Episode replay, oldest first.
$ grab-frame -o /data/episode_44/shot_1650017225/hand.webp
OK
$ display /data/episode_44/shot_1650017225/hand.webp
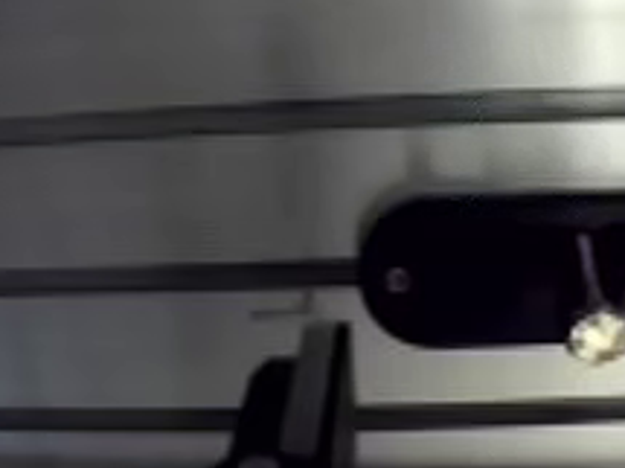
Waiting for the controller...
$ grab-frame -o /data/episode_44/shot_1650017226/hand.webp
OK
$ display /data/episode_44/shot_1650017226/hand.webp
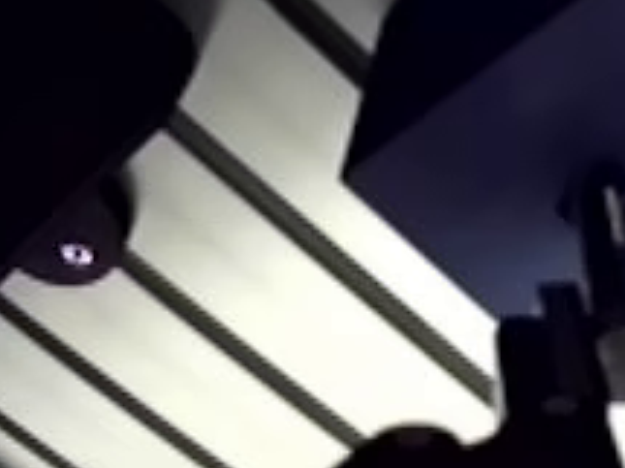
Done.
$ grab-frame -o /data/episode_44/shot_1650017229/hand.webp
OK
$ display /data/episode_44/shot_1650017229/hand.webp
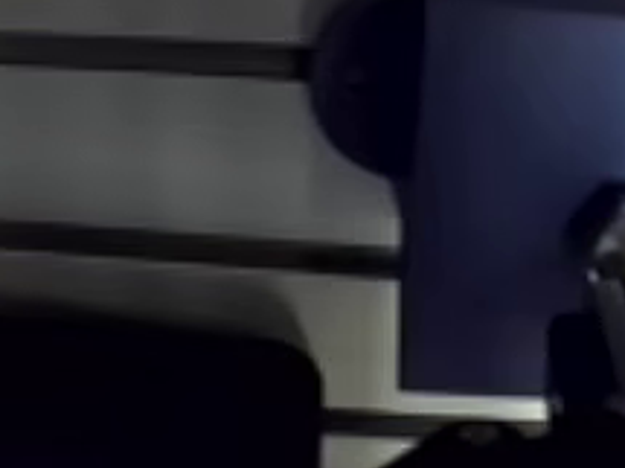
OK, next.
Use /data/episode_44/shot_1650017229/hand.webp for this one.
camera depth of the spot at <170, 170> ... 26.6 centimeters
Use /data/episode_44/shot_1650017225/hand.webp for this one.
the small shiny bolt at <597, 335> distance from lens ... 28.8 centimeters
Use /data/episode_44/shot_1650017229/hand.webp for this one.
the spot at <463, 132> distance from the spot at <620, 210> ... 2.9 centimeters
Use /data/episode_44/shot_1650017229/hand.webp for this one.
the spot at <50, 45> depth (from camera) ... 25.7 centimeters
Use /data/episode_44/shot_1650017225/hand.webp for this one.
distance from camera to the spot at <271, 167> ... 34.1 centimeters
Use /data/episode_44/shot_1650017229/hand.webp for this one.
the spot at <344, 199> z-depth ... 26.6 centimeters
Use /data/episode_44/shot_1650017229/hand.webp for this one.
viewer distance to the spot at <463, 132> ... 18.0 centimeters
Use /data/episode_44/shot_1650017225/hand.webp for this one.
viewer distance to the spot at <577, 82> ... 32.0 centimeters
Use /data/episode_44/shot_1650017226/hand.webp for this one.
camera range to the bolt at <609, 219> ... 19.2 centimeters
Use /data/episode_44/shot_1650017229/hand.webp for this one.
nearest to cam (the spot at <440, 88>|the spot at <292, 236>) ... the spot at <440, 88>
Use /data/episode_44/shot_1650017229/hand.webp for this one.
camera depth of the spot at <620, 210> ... 17.6 centimeters
